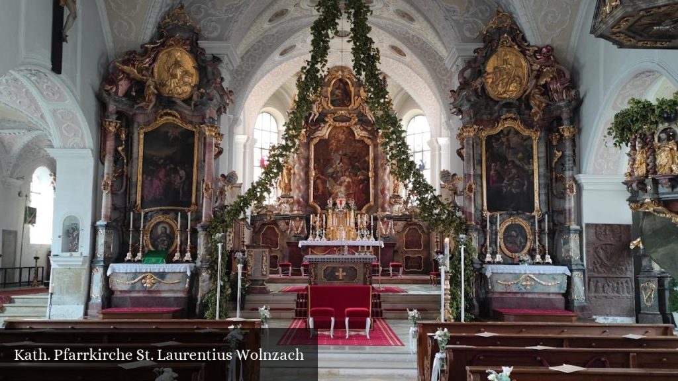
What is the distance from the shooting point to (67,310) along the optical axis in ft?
39.2

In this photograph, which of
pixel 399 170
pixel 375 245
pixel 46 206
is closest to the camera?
pixel 399 170

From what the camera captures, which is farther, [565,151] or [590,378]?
[565,151]

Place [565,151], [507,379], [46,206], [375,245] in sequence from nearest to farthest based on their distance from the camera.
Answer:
1. [507,379]
2. [565,151]
3. [375,245]
4. [46,206]

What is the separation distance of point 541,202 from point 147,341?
9.16 metres

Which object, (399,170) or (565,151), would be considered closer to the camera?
(399,170)

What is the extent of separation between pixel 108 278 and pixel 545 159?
9.55 meters

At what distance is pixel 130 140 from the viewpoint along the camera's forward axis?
513 inches

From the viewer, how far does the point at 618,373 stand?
14.9 ft

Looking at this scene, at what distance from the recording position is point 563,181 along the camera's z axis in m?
12.8

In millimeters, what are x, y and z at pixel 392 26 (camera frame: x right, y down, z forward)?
(1571, -4849, 17641)

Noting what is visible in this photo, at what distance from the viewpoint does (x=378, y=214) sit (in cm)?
2161

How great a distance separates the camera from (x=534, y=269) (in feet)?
40.3

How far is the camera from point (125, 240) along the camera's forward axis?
12.9 meters

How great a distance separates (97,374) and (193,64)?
31.7 feet

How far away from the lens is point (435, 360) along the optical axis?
6.20 metres

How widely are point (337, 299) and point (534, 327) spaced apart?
436 cm

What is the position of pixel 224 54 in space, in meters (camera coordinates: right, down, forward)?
(-2.71, -3.23, 14.20)

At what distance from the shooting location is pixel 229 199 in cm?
1698

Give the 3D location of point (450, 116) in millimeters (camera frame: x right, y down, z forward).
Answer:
(3209, -2124, 17219)

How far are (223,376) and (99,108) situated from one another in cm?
846

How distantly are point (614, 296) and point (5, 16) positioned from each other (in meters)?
11.9

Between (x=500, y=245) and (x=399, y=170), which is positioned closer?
(x=399, y=170)
